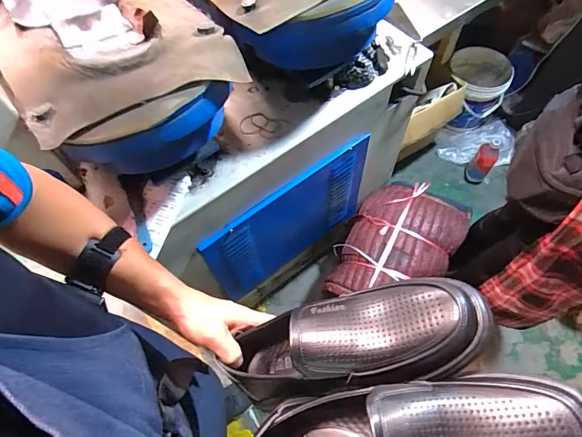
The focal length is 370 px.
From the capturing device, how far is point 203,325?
15.94 inches

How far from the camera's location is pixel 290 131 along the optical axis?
2.410 ft

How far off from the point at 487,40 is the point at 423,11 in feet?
3.033

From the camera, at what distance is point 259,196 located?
771 millimetres

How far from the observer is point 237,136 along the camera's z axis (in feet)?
2.446

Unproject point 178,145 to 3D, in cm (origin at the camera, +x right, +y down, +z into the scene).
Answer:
(-15.9, -10.3, 52.8)

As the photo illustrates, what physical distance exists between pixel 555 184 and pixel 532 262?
196mm

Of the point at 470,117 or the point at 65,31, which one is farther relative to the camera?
the point at 470,117

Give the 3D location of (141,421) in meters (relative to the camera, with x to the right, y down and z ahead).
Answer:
(-0.128, 0.173, 0.318)

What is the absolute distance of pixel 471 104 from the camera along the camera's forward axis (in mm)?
1605

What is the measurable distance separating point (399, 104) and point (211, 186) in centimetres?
52.4

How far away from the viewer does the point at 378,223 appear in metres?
1.147

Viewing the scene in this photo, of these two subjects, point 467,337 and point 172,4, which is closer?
point 467,337

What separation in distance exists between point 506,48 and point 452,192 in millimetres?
840

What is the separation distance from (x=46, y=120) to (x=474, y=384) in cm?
58.2

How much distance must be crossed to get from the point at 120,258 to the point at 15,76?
361mm

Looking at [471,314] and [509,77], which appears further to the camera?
[509,77]

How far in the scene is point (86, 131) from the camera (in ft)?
1.534

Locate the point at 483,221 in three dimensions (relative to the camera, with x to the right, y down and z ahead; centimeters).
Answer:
(57.9, 0.8, 113.2)

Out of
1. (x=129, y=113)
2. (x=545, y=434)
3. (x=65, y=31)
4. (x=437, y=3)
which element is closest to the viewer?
(x=545, y=434)

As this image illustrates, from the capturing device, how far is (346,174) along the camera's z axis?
3.188 feet

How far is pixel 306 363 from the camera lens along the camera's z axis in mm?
342

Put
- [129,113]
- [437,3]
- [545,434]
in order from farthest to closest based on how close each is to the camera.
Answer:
[437,3] → [129,113] → [545,434]
